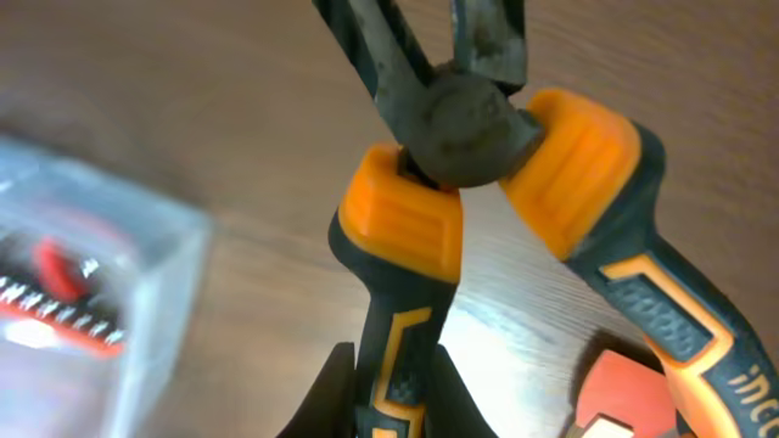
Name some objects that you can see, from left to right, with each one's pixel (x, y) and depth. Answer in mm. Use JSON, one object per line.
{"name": "clear plastic box", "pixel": [100, 273], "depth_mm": 296}
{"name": "red plastic object", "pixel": [618, 388], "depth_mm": 304}

